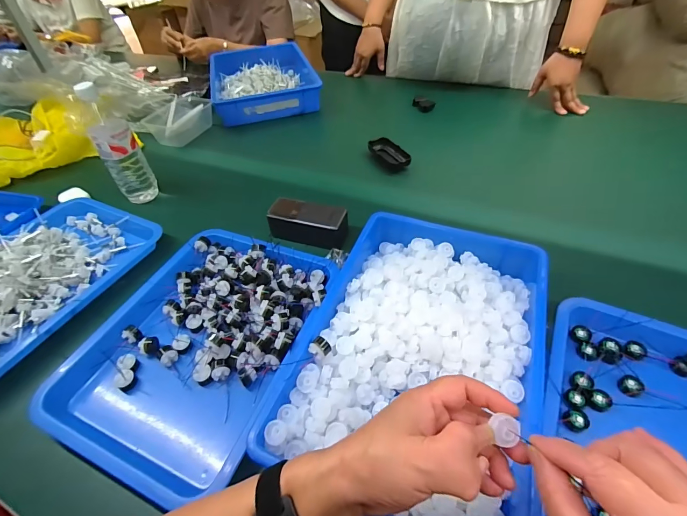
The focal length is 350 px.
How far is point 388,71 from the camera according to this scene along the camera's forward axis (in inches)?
44.89

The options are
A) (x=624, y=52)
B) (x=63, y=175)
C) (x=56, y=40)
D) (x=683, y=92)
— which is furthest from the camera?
(x=624, y=52)

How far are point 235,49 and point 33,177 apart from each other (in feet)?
2.555

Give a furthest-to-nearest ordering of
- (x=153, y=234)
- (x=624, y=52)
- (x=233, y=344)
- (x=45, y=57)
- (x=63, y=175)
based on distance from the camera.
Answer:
(x=624, y=52) > (x=45, y=57) > (x=63, y=175) > (x=153, y=234) > (x=233, y=344)

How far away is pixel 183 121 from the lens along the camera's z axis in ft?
2.953

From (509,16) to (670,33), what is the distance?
44.36 inches

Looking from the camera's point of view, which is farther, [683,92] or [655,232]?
[683,92]

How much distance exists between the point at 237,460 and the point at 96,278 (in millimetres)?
396

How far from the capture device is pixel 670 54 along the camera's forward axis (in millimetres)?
1423

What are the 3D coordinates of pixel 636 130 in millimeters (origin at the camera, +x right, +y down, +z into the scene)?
(656, -287, 793)

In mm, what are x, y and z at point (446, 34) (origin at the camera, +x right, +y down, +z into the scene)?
(267, -584, 898)

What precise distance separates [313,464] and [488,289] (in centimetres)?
31.2

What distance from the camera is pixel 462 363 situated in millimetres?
385

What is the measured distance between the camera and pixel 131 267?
0.581 metres

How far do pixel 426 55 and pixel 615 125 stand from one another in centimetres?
50.8

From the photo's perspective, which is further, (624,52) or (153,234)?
(624,52)

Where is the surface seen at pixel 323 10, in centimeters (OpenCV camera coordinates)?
(-8.7, -103.5, 141.8)

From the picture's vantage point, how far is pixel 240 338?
1.471 ft

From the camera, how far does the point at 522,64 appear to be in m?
0.949

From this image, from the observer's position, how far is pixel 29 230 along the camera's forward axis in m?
0.601

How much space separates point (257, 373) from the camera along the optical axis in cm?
42.0

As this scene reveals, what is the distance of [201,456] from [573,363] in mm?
430

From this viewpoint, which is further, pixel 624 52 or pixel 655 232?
pixel 624 52
